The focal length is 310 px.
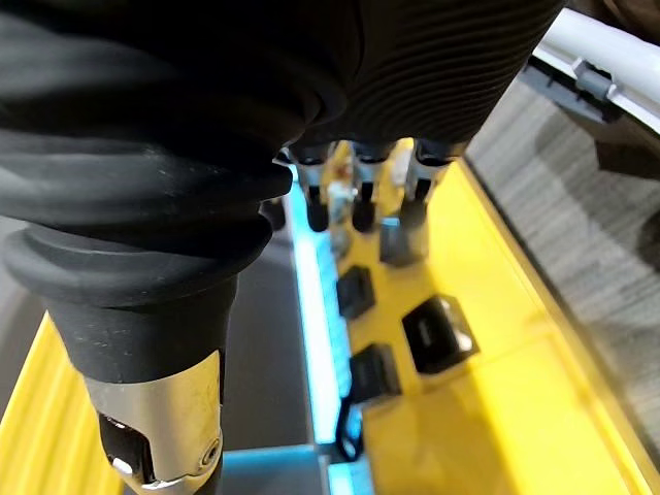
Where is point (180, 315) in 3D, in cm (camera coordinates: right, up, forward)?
(-2.8, -1.1, 6.1)

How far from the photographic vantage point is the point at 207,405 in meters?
0.08

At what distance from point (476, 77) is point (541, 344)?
49.1cm

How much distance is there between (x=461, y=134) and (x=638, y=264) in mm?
657

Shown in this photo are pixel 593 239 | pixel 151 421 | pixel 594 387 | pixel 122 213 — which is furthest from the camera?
pixel 593 239

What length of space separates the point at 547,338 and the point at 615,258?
0.864 feet

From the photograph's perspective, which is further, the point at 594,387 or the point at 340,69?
the point at 594,387

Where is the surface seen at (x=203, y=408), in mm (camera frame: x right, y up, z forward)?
(-29, -36, 76)

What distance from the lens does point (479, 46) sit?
0.06 metres

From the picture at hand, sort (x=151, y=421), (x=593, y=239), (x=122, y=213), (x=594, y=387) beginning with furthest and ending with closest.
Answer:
(x=593, y=239) → (x=594, y=387) → (x=151, y=421) → (x=122, y=213)

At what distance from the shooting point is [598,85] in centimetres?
19.4

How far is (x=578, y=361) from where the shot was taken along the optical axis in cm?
40.1

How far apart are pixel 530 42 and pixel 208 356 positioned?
95 mm

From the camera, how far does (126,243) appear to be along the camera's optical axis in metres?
0.05

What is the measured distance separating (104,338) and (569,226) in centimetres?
78.8

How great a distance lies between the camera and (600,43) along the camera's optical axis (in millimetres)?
188

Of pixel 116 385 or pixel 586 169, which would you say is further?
pixel 586 169

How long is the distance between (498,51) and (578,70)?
0.21 meters

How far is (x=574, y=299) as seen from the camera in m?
0.60

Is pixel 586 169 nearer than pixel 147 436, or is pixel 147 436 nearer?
pixel 147 436

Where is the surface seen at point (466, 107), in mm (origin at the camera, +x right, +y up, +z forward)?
(36, 38, 78)

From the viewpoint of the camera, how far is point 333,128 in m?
0.09

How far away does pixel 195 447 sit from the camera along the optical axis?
0.255 ft
